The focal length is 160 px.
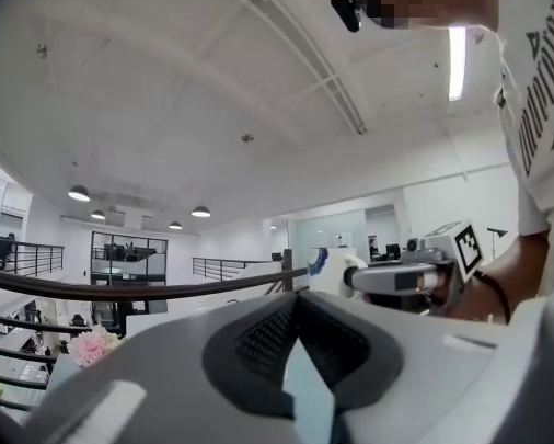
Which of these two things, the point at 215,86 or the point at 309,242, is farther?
the point at 309,242

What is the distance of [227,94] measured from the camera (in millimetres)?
2147

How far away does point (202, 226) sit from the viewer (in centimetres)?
671.9

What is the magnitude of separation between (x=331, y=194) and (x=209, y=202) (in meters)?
4.879

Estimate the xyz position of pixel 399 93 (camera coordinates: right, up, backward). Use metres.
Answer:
(1.932, 2.059, -1.780)

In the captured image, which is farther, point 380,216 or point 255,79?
point 380,216

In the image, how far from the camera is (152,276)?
20.858 feet

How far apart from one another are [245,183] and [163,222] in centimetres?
423.2

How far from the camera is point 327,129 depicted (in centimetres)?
304.0

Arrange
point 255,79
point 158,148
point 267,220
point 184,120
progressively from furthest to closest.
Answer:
point 267,220 > point 158,148 > point 184,120 > point 255,79

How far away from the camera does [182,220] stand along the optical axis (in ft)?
22.104

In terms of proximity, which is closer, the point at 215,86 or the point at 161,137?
the point at 215,86

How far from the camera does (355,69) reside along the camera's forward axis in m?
1.582

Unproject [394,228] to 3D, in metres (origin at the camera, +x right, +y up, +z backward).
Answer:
(3.927, -0.268, -4.735)

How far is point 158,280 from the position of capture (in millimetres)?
6495

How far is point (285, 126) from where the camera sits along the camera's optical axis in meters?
2.936

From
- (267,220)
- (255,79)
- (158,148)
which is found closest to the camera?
(255,79)

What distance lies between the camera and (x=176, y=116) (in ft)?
8.461

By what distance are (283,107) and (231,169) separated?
2611 mm

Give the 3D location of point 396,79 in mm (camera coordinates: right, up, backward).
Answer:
(1737, 2105, -1551)

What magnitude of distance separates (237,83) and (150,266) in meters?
7.739

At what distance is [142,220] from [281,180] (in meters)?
5.992

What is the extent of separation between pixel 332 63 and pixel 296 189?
2.633m
